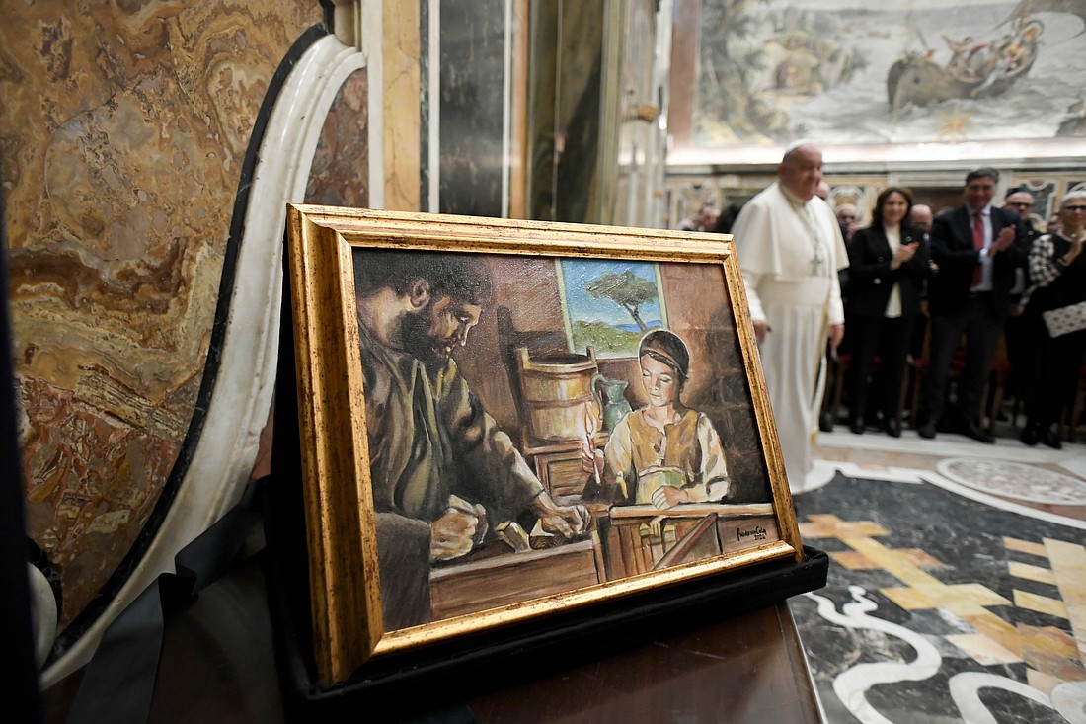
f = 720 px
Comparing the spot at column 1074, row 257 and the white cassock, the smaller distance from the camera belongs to the white cassock.
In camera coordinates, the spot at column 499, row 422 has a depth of 834 mm.
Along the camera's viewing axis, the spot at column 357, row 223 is 806 mm out.
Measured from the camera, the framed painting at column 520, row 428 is 845 mm away.
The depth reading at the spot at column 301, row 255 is 779 mm.
